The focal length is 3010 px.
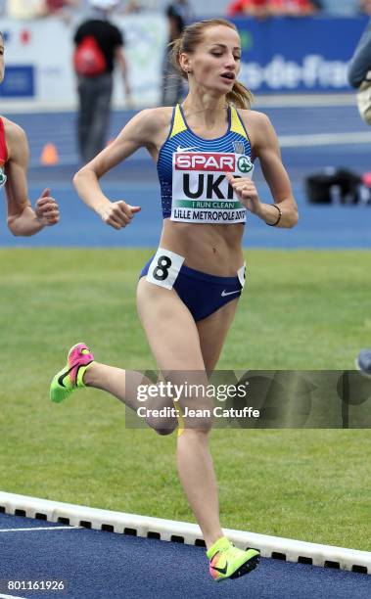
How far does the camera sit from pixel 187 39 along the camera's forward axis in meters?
13.2

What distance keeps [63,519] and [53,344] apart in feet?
32.3

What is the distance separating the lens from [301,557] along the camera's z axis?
538 inches

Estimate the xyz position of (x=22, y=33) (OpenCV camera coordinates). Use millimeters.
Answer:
(-4083, -6638, 75250)

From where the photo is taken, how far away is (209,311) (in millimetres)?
13094

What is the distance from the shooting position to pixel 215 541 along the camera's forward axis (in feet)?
39.8

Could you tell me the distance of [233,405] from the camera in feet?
64.2

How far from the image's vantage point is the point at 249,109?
44.6ft

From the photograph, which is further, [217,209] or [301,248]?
[301,248]

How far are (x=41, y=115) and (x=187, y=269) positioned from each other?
198 feet

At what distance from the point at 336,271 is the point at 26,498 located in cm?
1713

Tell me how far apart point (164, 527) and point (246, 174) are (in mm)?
2273

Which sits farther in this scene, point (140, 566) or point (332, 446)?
point (332, 446)

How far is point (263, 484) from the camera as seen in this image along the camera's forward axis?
55.2 ft

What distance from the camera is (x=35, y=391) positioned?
2166cm

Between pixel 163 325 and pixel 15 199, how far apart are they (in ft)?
7.29

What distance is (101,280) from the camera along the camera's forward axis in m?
32.0

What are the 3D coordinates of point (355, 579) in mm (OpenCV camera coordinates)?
(741, 1220, 13102)

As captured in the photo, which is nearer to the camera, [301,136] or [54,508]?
[54,508]

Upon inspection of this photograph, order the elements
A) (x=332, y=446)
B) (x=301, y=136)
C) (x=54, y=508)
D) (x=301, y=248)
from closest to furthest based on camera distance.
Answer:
1. (x=54, y=508)
2. (x=332, y=446)
3. (x=301, y=248)
4. (x=301, y=136)

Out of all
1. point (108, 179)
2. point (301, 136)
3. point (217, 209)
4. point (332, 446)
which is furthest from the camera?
point (301, 136)

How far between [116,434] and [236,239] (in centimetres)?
640

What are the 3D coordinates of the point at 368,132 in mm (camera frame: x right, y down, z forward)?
(4063, -3705, 66875)
